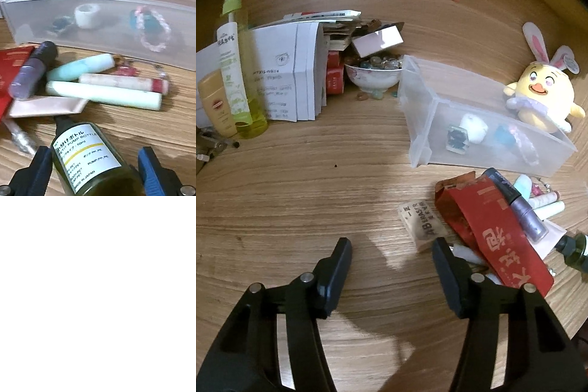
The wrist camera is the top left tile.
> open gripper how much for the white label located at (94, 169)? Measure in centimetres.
roughly 2.4 centimetres
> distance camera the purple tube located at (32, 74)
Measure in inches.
Estimated at 7.4 inches.
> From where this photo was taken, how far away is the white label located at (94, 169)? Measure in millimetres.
Depth: 92 millimetres.
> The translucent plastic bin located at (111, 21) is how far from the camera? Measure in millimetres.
Approximately 197 millimetres.
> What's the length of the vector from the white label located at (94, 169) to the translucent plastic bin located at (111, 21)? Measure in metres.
My estimate is 0.156 metres.
